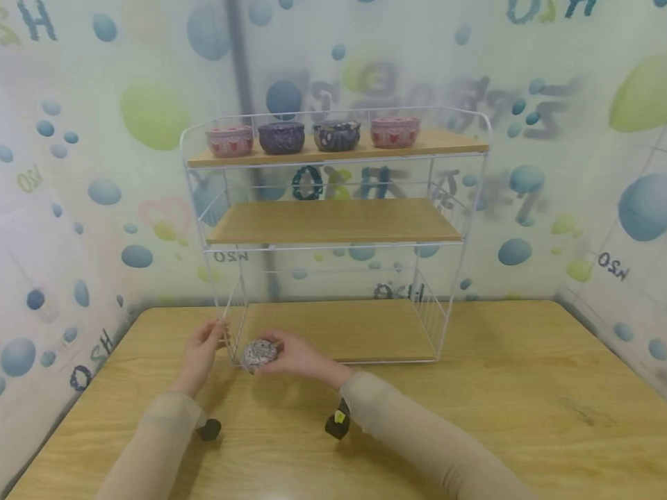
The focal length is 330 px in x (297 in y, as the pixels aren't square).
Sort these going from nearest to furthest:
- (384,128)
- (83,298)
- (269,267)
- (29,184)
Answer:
1. (384,128)
2. (29,184)
3. (83,298)
4. (269,267)

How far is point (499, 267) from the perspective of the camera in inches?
30.64

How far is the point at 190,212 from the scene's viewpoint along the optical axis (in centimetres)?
69.2

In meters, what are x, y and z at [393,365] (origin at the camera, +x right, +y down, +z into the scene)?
(0.110, 0.238, 0.628)

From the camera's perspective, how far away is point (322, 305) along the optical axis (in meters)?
0.756

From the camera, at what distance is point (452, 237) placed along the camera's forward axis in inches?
19.65

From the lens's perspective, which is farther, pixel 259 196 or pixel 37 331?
pixel 259 196

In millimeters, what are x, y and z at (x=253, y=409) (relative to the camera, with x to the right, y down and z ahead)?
(-136, 300, 548)

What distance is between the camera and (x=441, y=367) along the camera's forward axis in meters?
0.638

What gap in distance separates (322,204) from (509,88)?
0.393 meters

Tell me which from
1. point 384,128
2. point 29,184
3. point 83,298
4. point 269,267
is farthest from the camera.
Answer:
point 269,267

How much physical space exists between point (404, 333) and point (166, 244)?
55.8 cm

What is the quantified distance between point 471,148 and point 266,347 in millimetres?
446

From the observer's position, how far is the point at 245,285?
2.472 feet

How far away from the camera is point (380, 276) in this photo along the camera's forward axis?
0.787 metres

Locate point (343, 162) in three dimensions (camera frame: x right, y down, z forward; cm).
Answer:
(2.0, -19.2, 65.6)

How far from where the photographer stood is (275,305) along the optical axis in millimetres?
764

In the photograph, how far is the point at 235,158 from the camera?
0.416 m

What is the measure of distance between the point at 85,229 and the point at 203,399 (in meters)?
0.431

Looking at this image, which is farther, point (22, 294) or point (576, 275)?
point (576, 275)

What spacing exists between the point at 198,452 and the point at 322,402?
0.210 meters

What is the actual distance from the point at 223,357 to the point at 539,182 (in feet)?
2.364

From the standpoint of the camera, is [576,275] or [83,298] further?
[576,275]
